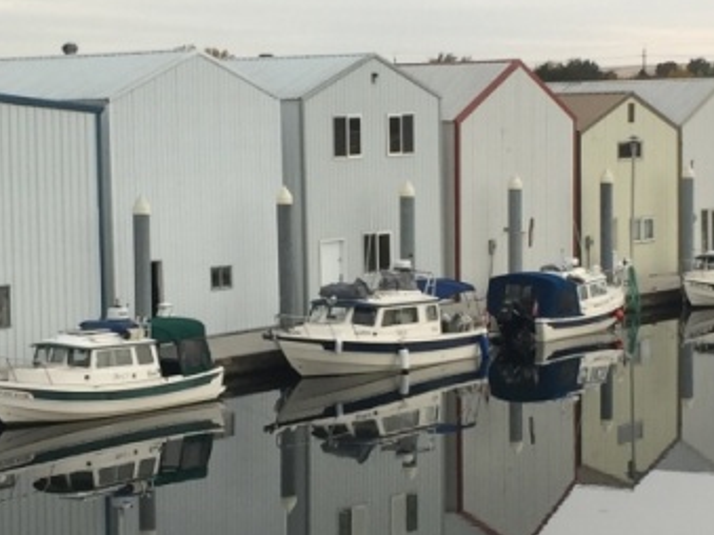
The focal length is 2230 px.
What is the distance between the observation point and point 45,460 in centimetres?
2777

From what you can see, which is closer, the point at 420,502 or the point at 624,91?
the point at 420,502

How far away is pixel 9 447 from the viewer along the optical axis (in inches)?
1122

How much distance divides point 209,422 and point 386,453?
10.4 ft

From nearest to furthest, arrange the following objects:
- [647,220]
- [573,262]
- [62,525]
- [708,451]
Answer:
[62,525]
[708,451]
[573,262]
[647,220]

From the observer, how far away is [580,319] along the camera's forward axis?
1718 inches

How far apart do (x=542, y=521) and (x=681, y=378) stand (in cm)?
1392

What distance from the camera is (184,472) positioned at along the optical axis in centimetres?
2761

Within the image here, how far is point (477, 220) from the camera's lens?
153ft

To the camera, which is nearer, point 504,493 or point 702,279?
point 504,493

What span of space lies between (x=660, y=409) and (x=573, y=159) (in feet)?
56.7

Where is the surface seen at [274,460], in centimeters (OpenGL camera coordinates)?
(-106, -250, -2887)

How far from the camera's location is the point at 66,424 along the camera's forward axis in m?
30.3

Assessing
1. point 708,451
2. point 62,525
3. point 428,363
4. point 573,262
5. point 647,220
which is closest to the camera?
point 62,525

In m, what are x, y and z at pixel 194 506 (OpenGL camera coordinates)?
(-1.86, -2.74, -25.44)

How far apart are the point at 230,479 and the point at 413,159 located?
18027mm

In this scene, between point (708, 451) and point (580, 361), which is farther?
point (580, 361)

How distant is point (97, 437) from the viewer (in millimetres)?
29827

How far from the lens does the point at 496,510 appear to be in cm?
2610

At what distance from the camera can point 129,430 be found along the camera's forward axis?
30.6m

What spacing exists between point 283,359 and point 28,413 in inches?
306

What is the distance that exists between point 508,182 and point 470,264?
246cm

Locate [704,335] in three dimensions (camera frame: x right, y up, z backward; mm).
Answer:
(7159, -1417, -46363)
